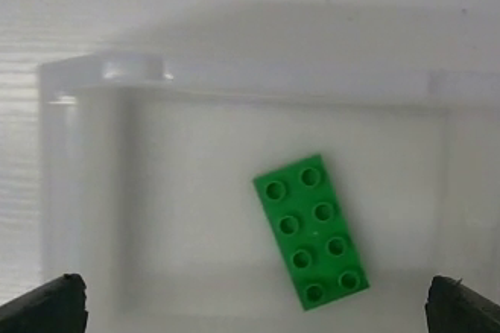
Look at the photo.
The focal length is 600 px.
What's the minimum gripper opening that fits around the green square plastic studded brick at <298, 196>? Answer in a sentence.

The green square plastic studded brick at <298, 196> has a width of 1.2 in.

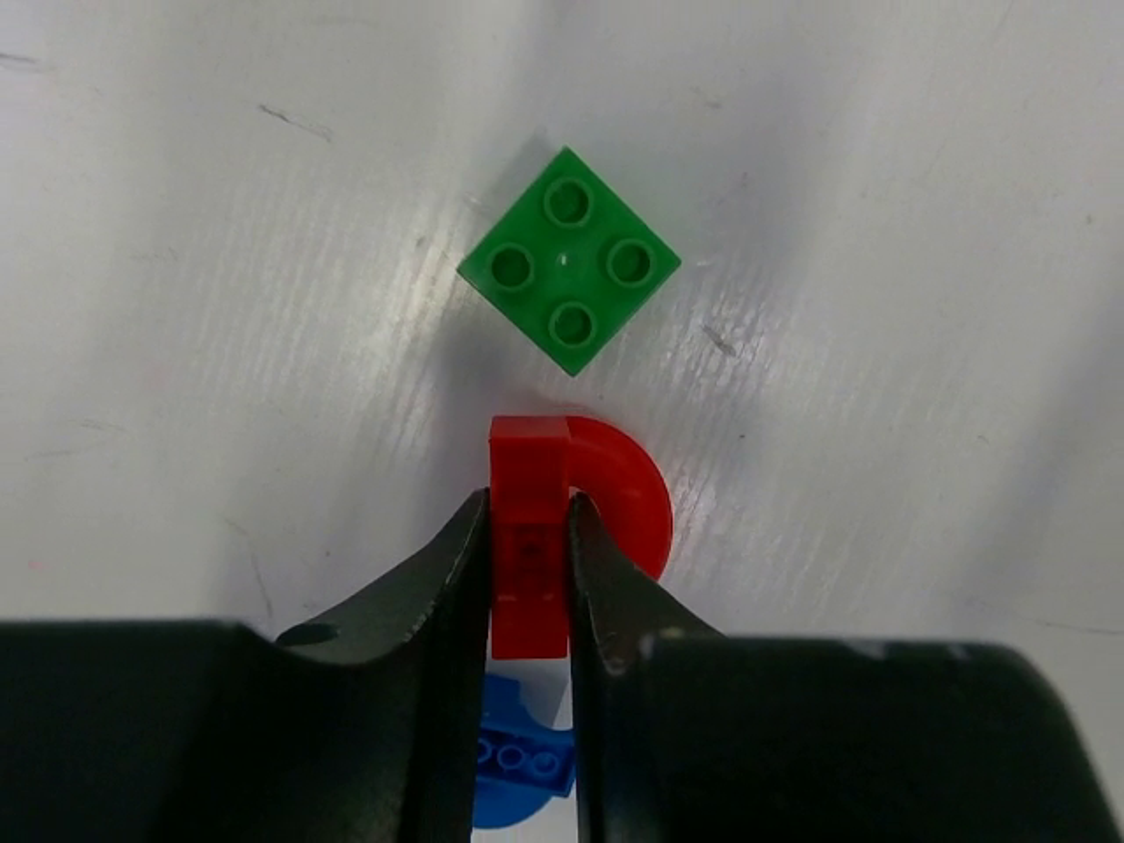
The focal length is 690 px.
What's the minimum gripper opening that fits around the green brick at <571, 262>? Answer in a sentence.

The green brick at <571, 262> has a width of 1.2 in.

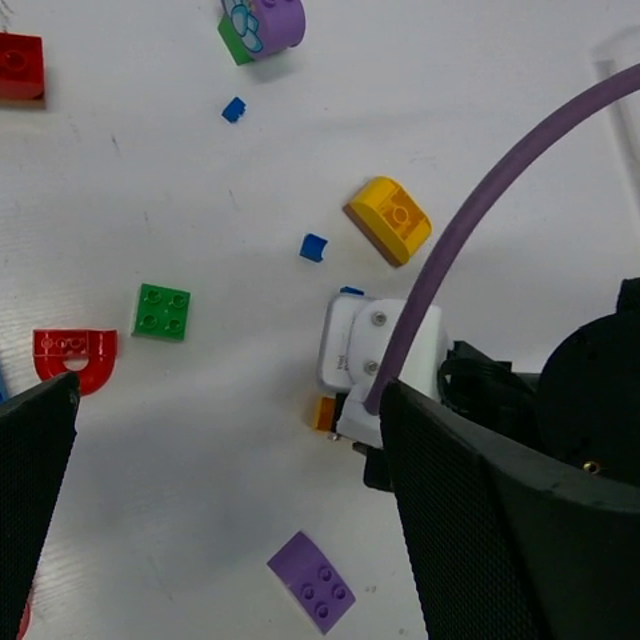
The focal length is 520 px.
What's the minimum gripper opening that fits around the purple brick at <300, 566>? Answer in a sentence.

The purple brick at <300, 566> has a width of 1.2 in.

